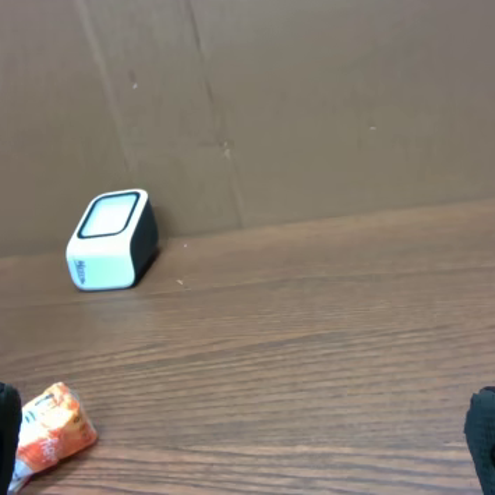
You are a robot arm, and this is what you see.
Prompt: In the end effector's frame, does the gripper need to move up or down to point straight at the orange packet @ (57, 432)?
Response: down

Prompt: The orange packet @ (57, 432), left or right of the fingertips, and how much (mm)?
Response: 138 mm left

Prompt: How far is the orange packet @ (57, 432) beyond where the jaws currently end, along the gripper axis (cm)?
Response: 15.7 cm

